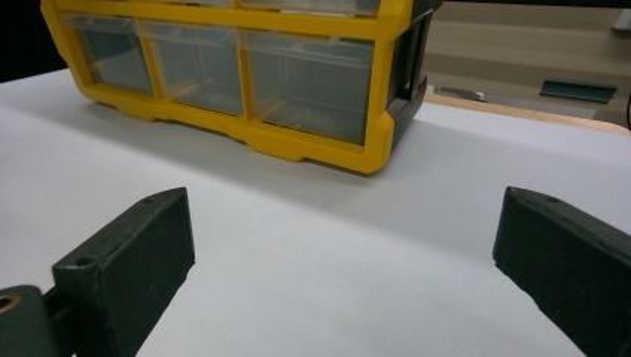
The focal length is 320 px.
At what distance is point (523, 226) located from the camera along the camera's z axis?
8.5 centimetres

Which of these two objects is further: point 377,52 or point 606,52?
point 606,52

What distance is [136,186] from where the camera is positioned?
259 mm

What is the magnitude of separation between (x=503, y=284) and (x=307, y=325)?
111 mm

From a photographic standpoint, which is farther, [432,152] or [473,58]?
[473,58]

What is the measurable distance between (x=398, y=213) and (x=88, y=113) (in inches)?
14.84

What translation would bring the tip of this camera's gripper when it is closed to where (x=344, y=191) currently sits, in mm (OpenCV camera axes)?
(14, 4, 140)

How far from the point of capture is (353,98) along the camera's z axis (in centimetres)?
24.9

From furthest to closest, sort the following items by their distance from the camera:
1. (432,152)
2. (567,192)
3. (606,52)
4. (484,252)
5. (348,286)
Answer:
(606,52) > (432,152) > (567,192) > (484,252) > (348,286)

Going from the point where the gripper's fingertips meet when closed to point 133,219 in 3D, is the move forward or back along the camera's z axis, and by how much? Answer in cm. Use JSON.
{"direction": "back", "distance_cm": 3.9}

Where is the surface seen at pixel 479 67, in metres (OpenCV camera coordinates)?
(0.620, -0.416, 1.208)

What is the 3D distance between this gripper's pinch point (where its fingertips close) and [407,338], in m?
0.089

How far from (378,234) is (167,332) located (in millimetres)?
133

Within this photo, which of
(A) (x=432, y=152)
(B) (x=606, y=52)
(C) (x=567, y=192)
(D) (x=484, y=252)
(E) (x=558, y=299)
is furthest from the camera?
(B) (x=606, y=52)

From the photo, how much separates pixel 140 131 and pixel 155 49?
86 mm

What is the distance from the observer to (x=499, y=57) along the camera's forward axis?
1.162m

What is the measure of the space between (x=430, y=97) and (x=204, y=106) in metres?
0.324

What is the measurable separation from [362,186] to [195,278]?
139 millimetres

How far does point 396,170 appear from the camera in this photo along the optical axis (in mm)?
277

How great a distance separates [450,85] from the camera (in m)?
1.289

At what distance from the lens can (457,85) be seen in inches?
50.24

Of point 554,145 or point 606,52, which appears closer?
point 554,145

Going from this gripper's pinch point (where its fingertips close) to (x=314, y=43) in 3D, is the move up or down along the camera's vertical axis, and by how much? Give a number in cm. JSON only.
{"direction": "up", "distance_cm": 10.2}

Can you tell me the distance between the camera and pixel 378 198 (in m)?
0.244

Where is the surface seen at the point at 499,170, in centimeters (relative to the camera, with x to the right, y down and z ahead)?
(15.9, -0.7, 27.7)

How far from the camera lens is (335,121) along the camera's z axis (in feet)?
0.875

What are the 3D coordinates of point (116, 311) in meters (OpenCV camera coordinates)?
(-0.038, 0.025, 0.061)
